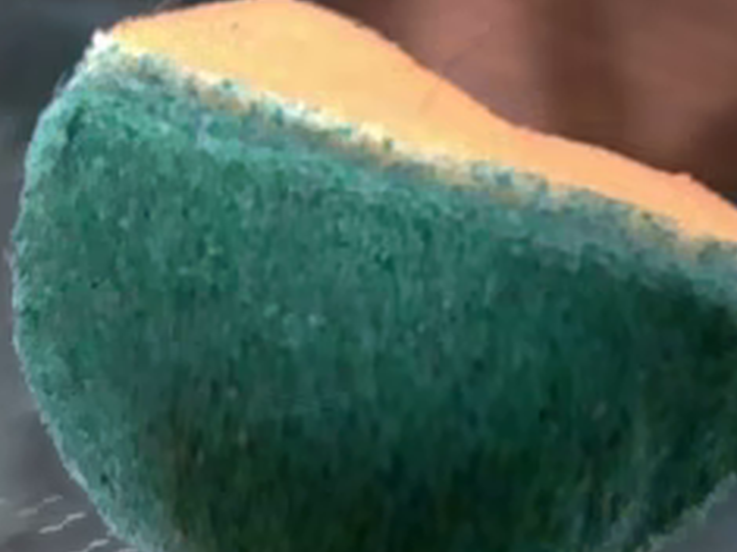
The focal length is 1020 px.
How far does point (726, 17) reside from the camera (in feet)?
0.703

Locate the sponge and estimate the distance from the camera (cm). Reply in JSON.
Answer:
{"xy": [402, 446], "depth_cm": 6.7}

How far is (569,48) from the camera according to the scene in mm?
219

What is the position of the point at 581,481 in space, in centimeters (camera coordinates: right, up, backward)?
(1.4, -1.4, -6.8)

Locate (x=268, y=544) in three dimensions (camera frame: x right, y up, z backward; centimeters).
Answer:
(-0.7, -1.9, -7.0)

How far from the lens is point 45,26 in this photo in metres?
0.234

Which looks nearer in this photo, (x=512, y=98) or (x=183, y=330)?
(x=183, y=330)

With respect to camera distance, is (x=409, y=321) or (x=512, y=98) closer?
(x=409, y=321)

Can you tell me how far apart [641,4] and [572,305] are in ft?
0.552

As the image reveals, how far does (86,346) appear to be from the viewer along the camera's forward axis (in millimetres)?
70

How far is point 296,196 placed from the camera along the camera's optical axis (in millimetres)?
65

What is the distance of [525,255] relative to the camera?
0.064 m

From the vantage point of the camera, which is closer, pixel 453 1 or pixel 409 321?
pixel 409 321

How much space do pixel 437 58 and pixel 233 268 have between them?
165mm

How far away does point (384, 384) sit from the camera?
6.6 centimetres

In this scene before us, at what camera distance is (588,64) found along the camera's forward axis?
218mm

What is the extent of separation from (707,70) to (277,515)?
0.572ft
